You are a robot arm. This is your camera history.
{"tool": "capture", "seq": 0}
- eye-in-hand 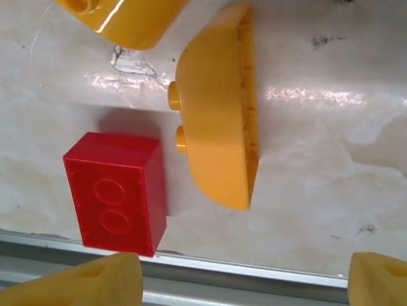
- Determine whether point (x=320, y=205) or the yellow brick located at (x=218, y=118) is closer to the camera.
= yellow brick located at (x=218, y=118)
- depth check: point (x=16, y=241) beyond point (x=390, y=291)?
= yep
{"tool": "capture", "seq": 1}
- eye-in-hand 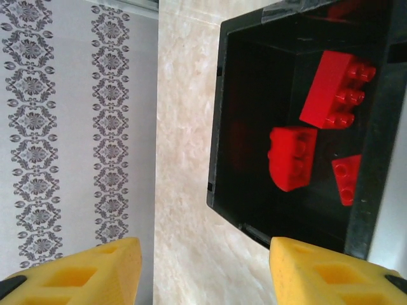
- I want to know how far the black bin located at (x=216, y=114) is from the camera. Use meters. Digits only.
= 0.190
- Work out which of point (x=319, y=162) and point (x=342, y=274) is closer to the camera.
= point (x=342, y=274)
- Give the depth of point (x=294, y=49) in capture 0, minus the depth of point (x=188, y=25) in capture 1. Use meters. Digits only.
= -0.240
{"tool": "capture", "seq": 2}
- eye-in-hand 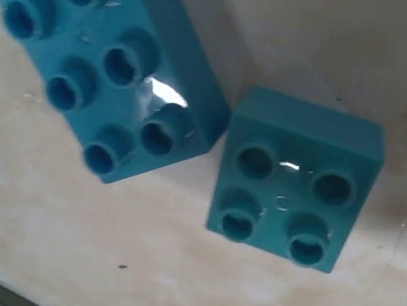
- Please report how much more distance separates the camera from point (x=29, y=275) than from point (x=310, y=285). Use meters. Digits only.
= 0.042
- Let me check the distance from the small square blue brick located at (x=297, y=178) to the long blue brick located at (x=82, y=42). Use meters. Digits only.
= 0.052
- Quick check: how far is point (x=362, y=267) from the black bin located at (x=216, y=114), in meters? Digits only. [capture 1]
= 0.141
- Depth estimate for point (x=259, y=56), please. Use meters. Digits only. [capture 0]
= 0.133
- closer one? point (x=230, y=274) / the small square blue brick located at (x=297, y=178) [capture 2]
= small square blue brick located at (x=297, y=178)
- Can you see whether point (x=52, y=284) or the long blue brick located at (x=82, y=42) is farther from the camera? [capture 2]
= point (x=52, y=284)
